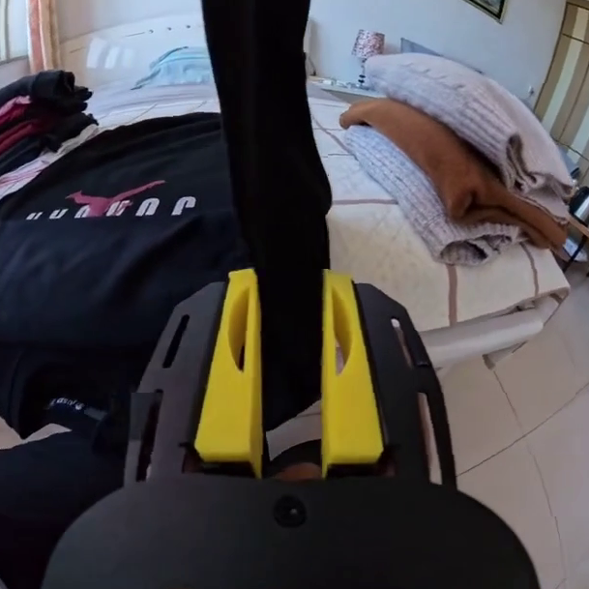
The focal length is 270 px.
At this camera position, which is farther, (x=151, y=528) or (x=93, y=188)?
(x=93, y=188)

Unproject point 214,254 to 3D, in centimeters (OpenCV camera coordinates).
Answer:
(-7.9, -3.9, 25.9)

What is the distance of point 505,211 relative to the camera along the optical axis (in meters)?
0.26

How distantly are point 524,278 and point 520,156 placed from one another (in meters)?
0.20

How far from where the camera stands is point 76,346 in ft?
0.71

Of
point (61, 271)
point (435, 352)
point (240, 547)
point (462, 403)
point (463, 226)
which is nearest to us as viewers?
point (240, 547)

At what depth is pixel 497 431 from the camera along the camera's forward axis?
0.75 m

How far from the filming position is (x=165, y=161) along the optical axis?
40.2cm

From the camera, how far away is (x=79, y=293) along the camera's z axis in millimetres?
224

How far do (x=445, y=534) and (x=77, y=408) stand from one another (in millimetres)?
332

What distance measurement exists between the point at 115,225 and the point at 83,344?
144mm

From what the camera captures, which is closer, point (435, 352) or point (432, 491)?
point (432, 491)

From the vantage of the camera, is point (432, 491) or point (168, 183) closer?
point (432, 491)

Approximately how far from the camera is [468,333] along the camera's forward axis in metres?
0.36

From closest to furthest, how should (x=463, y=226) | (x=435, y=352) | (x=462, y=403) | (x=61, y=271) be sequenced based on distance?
(x=61, y=271)
(x=463, y=226)
(x=435, y=352)
(x=462, y=403)

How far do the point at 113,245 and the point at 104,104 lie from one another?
4.465 feet

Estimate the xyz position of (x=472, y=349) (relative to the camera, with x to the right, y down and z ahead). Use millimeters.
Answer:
(295, 88, 385)

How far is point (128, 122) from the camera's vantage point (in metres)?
0.66

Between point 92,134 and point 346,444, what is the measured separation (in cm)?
89.1

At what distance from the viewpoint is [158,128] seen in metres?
0.49

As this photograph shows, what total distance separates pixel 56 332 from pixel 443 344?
47.3cm

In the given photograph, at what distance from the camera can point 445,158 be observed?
258 millimetres

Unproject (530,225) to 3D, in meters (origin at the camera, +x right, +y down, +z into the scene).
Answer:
(0.319, -0.098, 0.278)
